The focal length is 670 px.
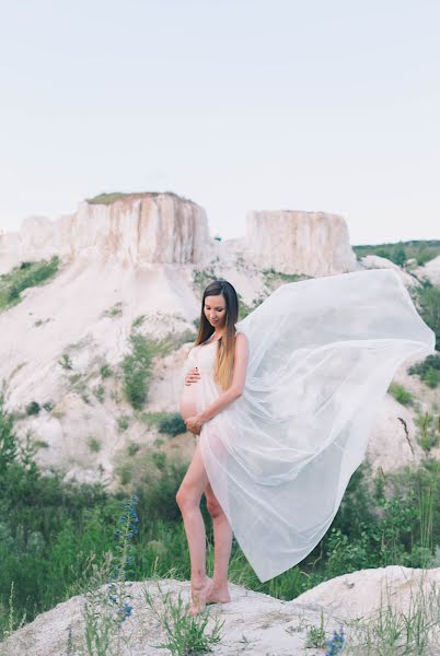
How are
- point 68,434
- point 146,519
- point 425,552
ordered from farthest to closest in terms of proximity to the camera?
point 68,434
point 146,519
point 425,552

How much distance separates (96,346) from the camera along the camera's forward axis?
22766 mm

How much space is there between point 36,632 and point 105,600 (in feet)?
5.33

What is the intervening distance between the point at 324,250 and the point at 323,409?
28.2m

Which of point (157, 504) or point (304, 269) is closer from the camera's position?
point (157, 504)

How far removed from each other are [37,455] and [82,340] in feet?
23.8

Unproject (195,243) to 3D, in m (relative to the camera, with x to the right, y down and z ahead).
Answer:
(-1.03, -3.56, 28.09)

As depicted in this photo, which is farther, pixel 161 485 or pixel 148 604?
pixel 161 485

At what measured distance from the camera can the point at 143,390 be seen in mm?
19891

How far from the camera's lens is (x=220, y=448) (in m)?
3.52

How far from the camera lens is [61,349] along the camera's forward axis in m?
23.1

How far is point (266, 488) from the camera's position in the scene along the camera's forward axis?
3.53 m

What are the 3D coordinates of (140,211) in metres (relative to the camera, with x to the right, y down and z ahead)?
(-3.26, -4.79, 27.55)

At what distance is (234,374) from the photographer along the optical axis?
359 centimetres

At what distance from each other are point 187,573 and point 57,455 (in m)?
11.6

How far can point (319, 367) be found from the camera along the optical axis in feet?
12.7

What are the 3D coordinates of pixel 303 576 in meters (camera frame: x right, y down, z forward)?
(0.95, 2.84, 7.63)

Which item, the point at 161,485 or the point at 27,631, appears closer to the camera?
the point at 27,631

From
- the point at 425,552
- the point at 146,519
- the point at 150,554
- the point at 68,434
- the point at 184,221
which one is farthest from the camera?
the point at 184,221

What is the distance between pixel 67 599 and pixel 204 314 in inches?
90.3

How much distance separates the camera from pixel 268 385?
12.5 ft

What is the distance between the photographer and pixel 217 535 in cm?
368

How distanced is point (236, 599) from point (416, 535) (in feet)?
21.9
